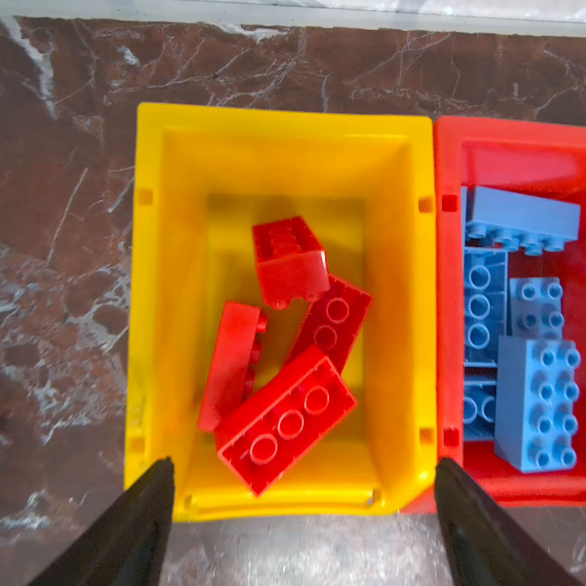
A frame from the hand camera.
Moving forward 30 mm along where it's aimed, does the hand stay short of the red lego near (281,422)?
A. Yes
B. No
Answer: A
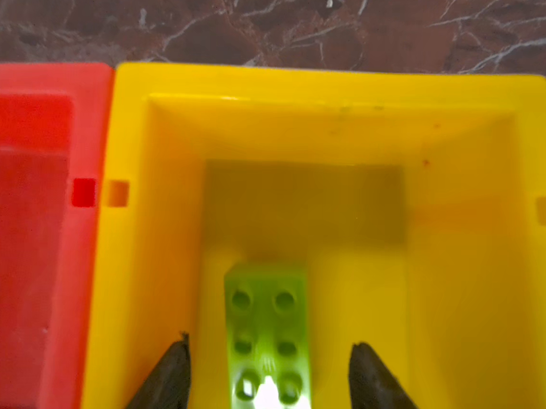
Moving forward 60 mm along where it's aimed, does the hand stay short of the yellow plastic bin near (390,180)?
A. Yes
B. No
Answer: A
